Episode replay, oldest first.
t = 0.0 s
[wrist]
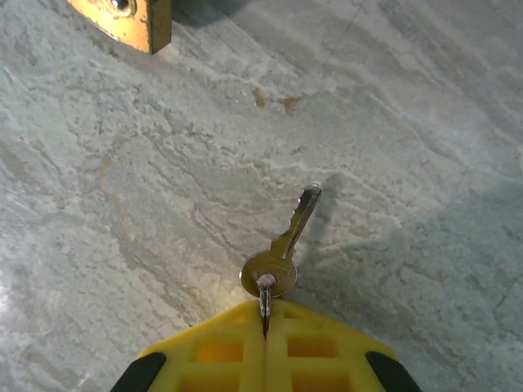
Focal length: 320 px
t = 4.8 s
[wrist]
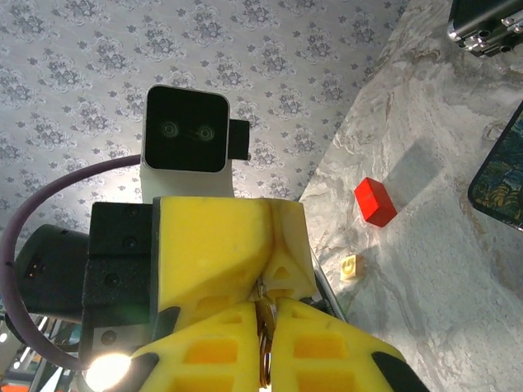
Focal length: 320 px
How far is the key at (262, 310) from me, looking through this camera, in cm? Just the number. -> 8.3
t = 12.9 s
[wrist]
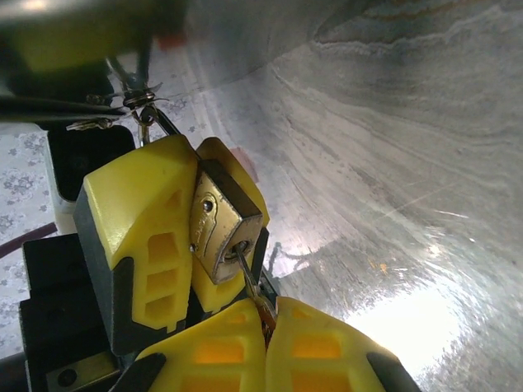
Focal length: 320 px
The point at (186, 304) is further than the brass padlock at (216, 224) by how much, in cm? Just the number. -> 2.0
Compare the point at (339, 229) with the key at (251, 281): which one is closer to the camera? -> key at (251, 281)
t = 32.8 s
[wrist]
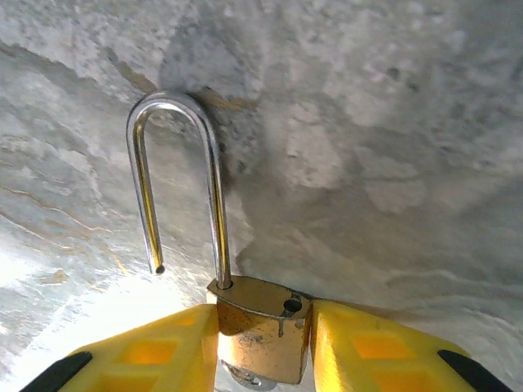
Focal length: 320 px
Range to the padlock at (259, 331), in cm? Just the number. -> 8.8
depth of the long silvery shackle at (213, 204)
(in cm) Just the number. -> 8.1
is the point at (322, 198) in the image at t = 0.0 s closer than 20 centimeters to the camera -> Yep.
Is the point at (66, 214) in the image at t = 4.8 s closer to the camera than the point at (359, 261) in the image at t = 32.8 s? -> Nope.
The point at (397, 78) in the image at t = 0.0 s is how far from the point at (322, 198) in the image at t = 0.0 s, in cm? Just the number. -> 3.4
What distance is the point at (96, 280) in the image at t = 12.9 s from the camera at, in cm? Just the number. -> 10.4
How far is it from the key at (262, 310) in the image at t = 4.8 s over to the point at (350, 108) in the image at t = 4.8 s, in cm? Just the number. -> 61.7
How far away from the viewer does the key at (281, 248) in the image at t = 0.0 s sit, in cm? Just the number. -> 8.8
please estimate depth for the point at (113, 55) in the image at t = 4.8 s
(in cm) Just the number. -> 53.1
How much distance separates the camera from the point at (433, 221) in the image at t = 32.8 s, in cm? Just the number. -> 6.8
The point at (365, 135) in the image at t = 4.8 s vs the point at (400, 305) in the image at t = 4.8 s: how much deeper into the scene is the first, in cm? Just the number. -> 17.2
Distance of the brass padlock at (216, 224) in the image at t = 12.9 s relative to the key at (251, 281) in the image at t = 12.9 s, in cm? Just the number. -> 1.9
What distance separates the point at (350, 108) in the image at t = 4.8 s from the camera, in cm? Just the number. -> 63.8
